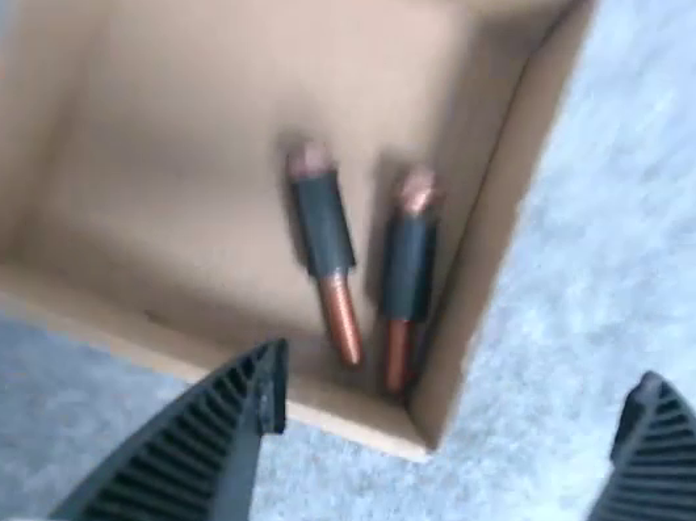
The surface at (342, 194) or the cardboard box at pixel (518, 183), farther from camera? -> That would be the surface at (342, 194).
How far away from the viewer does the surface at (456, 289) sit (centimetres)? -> It's about 21.3 cm away.
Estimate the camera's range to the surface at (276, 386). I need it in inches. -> That's 4.5 in.
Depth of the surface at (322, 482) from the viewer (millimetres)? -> About 221 mm.
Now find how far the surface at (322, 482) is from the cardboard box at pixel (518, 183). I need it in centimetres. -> 12.8 cm or so.
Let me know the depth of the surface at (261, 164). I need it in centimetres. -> 22.2 cm from the camera.
